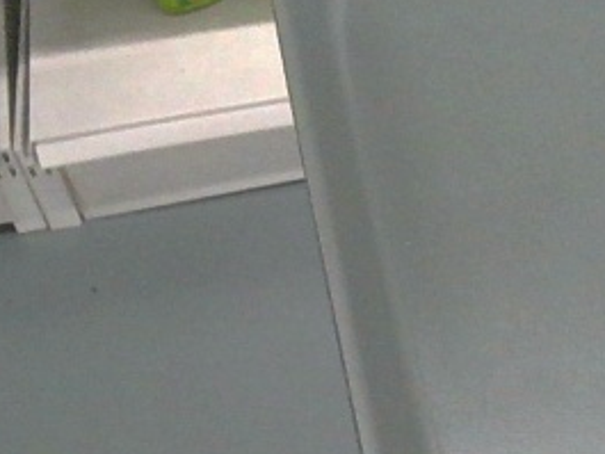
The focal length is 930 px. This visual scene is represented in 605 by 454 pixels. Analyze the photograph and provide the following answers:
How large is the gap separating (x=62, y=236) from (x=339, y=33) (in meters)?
1.16

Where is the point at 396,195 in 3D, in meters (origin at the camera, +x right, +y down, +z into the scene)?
(0.013, -0.004, 0.126)

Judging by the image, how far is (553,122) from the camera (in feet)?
0.43

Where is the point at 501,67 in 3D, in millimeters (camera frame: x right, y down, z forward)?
(29, -23, 137)

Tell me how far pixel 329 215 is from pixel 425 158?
0.03 meters

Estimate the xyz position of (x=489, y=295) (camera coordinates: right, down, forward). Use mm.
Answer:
(24, 9, 117)

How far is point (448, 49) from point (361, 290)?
0.05m

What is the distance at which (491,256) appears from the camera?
12.0 centimetres

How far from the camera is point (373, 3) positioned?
5.70 inches

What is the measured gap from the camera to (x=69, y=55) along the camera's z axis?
120.8 cm

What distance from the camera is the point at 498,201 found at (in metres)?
0.12

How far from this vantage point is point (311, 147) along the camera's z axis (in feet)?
0.37

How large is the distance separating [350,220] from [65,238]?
3.881 ft

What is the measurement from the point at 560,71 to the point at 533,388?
2.00 inches

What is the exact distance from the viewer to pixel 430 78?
137mm

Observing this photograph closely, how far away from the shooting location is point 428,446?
10.6 centimetres

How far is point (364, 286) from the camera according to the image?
108 mm
